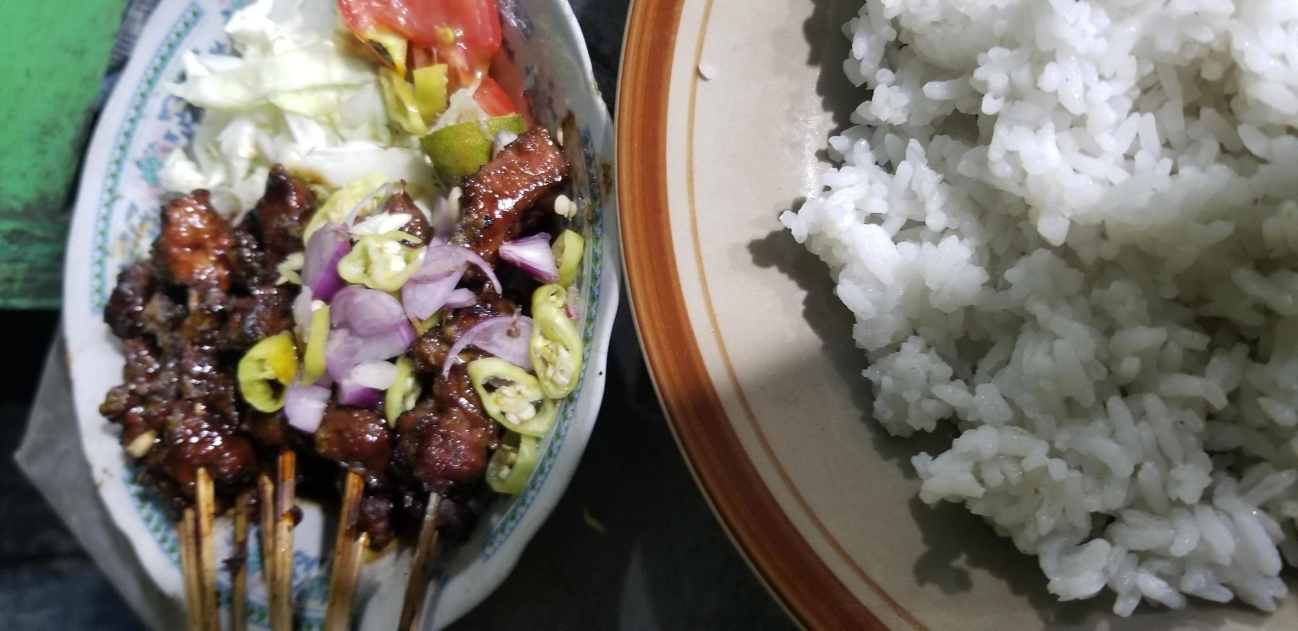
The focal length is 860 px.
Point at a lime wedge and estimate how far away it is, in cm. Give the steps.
Pixel: (466, 145)
Edges: (432, 163), (522, 117)
Size in pixels = √((522 − 432)² + (163 − 117)²) = 101 px
True size ≈ 3.0 cm
Depth = focal length × true size ÷ size in pixels = 860 × 3.0 ÷ 101 = 25.5 cm
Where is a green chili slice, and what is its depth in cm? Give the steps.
Pixel: (554, 351)
Edges: (546, 302), (562, 398)
Size in pixels = √((562 − 546)² + (398 − 302)²) = 97 px
True size ≈ 2.7 cm
Depth = focal length × true size ÷ size in pixels = 860 × 2.7 ÷ 97 = 23.9 cm
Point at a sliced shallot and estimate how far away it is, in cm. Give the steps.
Pixel: (496, 340)
Edges: (447, 352), (531, 335)
Size in pixels = √((531 − 447)² + (352 − 335)²) = 86 px
True size ≈ 2.4 cm
Depth = focal length × true size ÷ size in pixels = 860 × 2.4 ÷ 86 = 24.0 cm
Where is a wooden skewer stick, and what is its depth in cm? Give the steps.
Pixel: (266, 530)
Edges: (264, 472), (269, 600)
Size in pixels = √((269 − 264)² + (600 − 472)²) = 128 px
True size ≈ 3.9 cm
Depth = focal length × true size ÷ size in pixels = 860 × 3.9 ÷ 128 = 26.2 cm
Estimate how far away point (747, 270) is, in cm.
21.8
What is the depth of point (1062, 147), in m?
0.195
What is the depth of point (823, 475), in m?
0.202
